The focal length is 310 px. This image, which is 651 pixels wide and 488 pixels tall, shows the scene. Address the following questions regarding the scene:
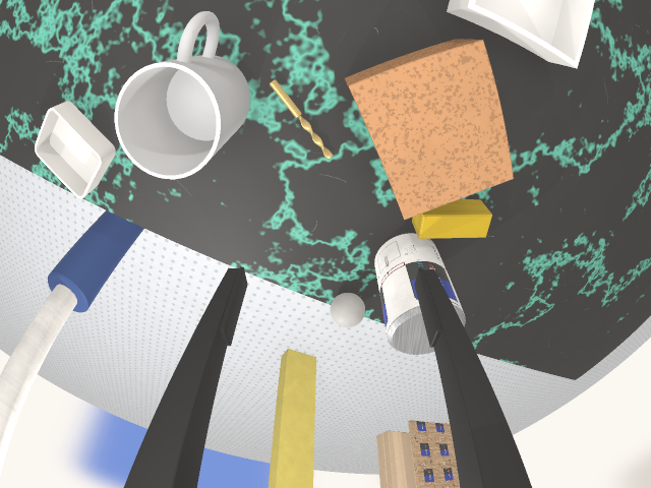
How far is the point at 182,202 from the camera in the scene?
30.4 cm

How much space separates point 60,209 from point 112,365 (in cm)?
161.0

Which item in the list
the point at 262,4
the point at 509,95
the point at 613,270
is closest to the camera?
the point at 262,4

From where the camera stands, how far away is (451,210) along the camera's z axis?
0.279 meters

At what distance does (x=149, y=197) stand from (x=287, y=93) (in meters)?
0.189

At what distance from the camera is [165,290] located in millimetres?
1499

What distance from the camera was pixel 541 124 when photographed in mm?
245

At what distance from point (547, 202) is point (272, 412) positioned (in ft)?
8.821

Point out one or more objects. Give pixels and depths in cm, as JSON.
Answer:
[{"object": "block", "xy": [454, 221], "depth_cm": 27.7}, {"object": "box", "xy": [435, 123], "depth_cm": 20.3}, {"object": "mug", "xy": [181, 108], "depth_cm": 24.1}, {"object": "tray", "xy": [72, 150], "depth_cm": 25.6}, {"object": "can", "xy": [401, 291], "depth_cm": 26.5}, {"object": "ball", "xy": [347, 310], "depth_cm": 34.7}]

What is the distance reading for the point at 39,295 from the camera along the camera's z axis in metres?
1.611

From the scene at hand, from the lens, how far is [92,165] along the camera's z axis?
269mm

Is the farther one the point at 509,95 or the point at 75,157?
the point at 75,157

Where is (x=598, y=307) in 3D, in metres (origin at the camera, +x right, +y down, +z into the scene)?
(0.527, 0.123, 0.423)

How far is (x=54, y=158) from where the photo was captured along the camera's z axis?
0.249 m

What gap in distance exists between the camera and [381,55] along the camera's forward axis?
0.220m

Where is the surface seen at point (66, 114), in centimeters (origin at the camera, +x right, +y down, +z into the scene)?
(-26.3, -13.2, 21.6)

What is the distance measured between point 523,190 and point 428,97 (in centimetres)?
18.3
